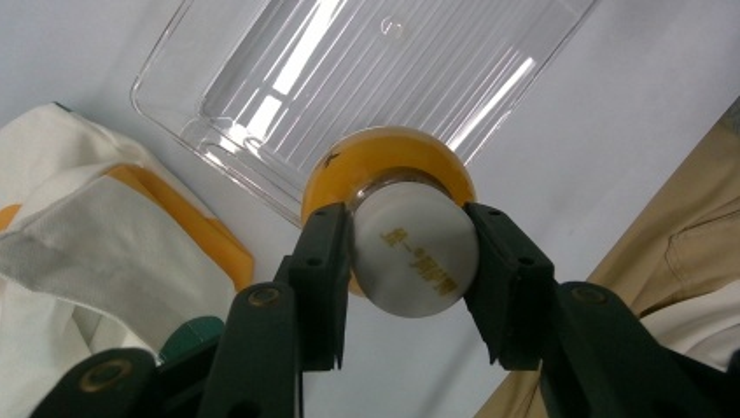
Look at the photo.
[INFO] sensor-to-spot at <518, 382> distance: 37.2 cm
[INFO] closer: the spot at <72, 233> or the spot at <593, 118>: The spot at <72, 233>
[INFO] measured depth of the spot at <606, 299>: 6.8 cm
[INFO] the spot at <352, 77> distance from viewpoint: 25.6 cm
[INFO] deeper object, the spot at <93, 261> vs the spot at <84, 74>: The spot at <84, 74>
[INFO] 3D dist the spot at <72, 233> to the spot at <518, 382>: 38.1 cm
